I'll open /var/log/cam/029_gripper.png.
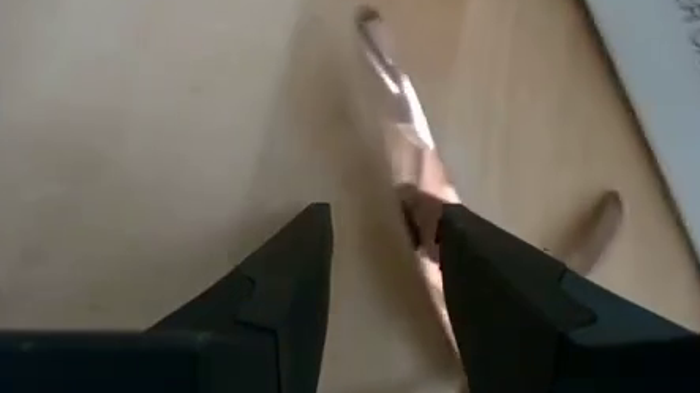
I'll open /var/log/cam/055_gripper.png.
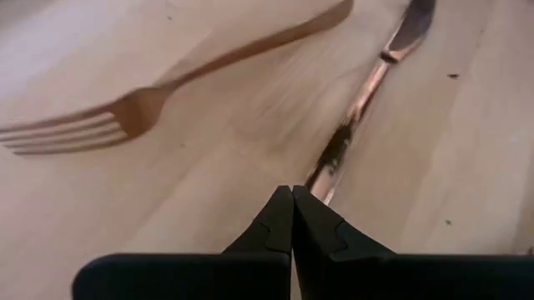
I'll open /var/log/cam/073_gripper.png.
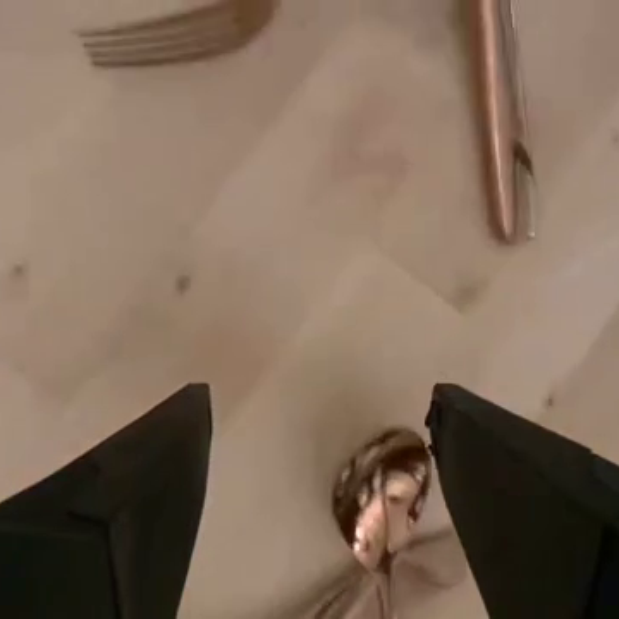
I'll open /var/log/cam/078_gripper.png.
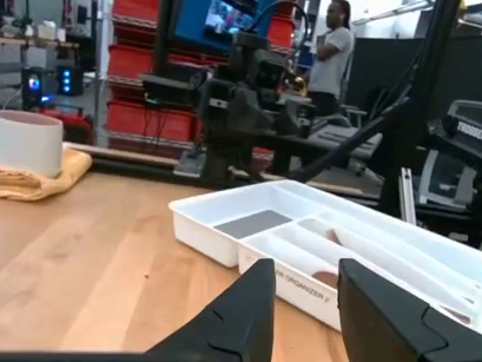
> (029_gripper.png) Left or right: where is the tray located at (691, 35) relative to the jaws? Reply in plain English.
Easy: right.
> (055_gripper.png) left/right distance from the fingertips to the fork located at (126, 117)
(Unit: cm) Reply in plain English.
Probably 7.6 centimetres left.
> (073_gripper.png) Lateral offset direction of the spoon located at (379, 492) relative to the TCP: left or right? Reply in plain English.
Going by the photo, right.
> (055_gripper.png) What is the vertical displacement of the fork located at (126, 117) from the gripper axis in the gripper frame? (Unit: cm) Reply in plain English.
Around 2.8 centimetres up, I think.
